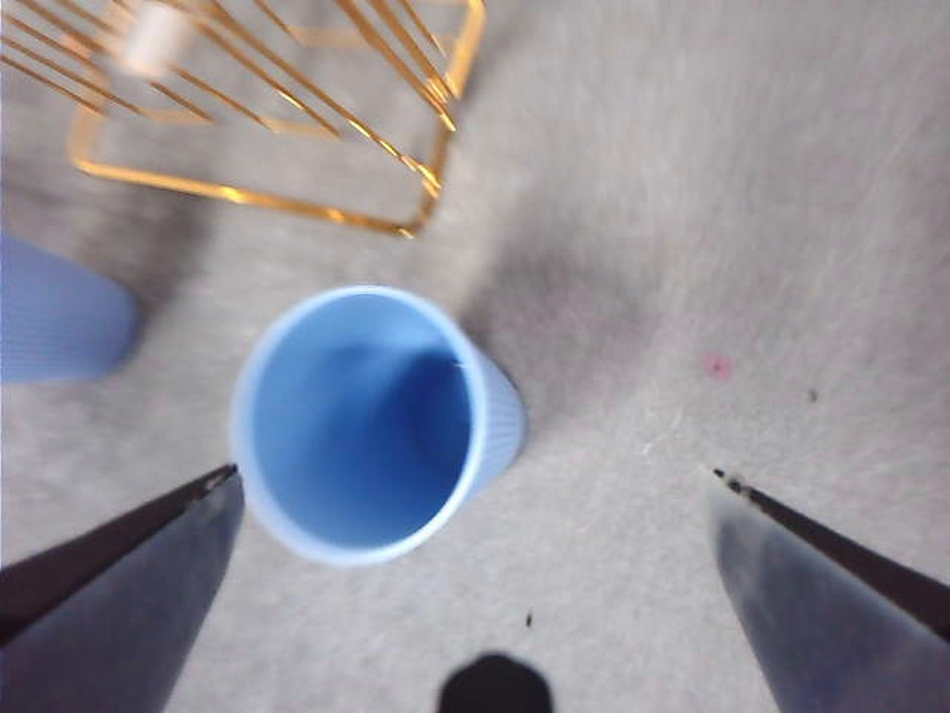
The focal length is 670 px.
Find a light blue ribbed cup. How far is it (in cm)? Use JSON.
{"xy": [374, 419], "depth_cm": 28.4}
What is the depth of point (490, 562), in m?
0.29
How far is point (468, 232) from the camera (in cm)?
31.5
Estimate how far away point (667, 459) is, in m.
0.28
